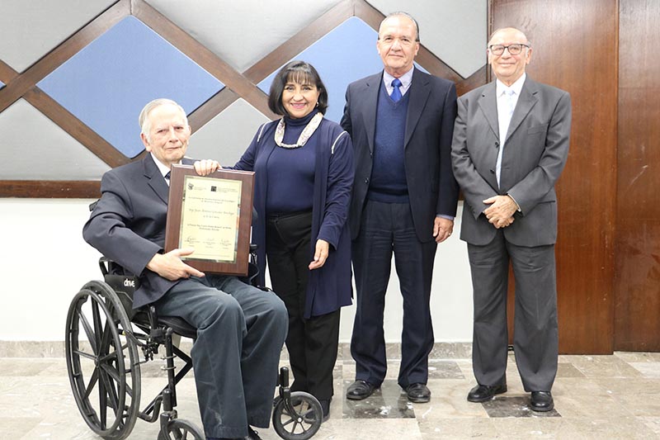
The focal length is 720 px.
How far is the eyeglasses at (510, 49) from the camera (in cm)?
289.6
